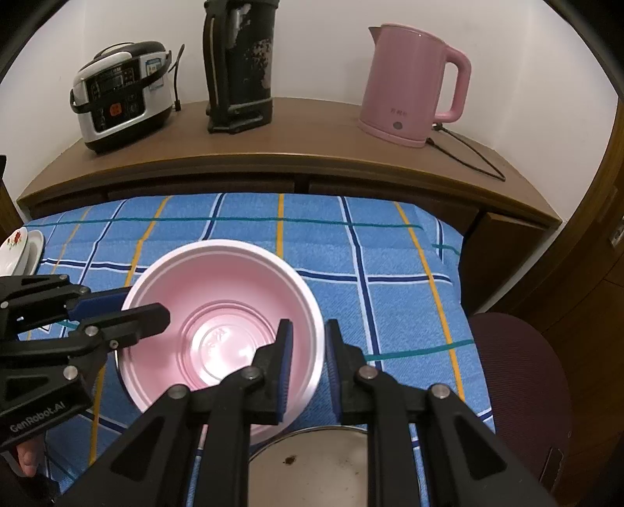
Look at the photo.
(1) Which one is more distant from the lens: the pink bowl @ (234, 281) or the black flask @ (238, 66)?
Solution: The black flask
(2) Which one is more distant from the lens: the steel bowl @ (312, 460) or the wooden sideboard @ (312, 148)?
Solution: The wooden sideboard
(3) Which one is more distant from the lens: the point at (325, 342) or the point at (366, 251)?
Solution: The point at (366, 251)
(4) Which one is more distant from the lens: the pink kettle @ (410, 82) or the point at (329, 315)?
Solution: The pink kettle @ (410, 82)
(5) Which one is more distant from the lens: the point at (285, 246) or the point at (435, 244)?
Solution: The point at (435, 244)
